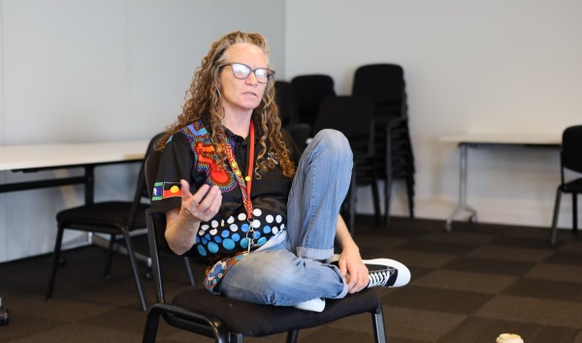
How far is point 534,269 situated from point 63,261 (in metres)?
2.70

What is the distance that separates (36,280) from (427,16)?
12.3 feet

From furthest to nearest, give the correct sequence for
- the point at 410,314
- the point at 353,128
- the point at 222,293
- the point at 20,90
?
the point at 353,128 → the point at 20,90 → the point at 410,314 → the point at 222,293

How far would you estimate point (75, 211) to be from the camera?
371cm

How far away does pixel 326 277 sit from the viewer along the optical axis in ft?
5.89

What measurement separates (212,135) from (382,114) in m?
4.41

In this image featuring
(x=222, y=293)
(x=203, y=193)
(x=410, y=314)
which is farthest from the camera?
(x=410, y=314)

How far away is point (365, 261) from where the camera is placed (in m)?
2.01

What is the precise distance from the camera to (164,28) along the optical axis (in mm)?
5520

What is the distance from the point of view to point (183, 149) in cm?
191

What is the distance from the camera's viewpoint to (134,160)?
3.84m

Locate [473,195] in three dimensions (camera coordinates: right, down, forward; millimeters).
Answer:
(1474, 192, 6211)

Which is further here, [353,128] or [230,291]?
[353,128]

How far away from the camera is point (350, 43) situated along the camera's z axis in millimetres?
6613

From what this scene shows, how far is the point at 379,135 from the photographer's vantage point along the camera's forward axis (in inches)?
237

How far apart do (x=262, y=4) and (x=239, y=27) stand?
420 mm

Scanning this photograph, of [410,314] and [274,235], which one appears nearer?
[274,235]

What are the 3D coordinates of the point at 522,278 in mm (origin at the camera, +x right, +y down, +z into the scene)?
(1241, 575, 4133)

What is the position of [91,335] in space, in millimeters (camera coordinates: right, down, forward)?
(-806, 665, 3115)

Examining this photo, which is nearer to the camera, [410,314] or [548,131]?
[410,314]

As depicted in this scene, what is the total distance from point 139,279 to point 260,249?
181cm

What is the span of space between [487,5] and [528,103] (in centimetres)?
83

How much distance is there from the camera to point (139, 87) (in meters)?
5.34
